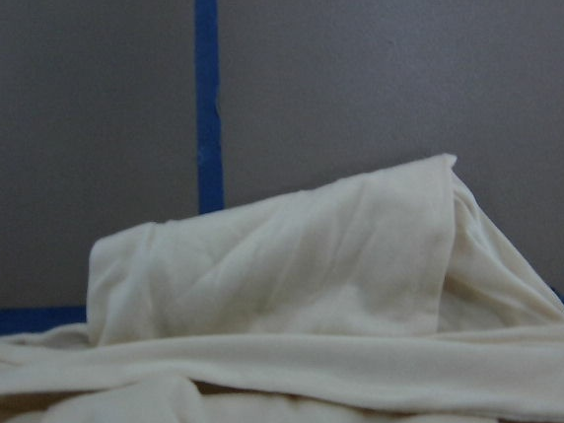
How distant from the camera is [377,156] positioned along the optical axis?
0.18m

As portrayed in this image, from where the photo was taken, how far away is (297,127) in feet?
0.61

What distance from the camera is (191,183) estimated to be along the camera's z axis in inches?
7.12

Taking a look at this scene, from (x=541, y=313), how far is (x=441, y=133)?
76 millimetres

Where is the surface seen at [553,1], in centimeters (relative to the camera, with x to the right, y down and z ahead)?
(11.8, -9.2, 19.5)

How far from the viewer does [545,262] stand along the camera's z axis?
171mm

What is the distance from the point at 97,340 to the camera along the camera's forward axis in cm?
15.4

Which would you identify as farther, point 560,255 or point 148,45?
point 148,45

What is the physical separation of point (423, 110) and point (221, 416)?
13.6cm

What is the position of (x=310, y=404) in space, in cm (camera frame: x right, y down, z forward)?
(0.9, 6.0, 14.2)

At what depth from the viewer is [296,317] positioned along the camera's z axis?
0.16m

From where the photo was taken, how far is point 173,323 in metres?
0.15

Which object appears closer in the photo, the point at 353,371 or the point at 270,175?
the point at 353,371

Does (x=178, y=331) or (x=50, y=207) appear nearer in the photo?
(x=178, y=331)

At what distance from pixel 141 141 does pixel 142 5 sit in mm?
63

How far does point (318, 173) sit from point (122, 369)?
9.8cm

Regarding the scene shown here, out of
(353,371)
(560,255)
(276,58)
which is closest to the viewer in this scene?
(353,371)

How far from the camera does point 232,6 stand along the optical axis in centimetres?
19.7

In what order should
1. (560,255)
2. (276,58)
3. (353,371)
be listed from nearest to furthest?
(353,371) < (560,255) < (276,58)

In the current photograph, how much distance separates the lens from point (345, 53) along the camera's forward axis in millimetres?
192

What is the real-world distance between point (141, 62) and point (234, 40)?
40 millimetres

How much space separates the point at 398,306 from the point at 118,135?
0.13 metres

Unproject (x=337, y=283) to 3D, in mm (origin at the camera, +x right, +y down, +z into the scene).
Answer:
(19, 25, 158)
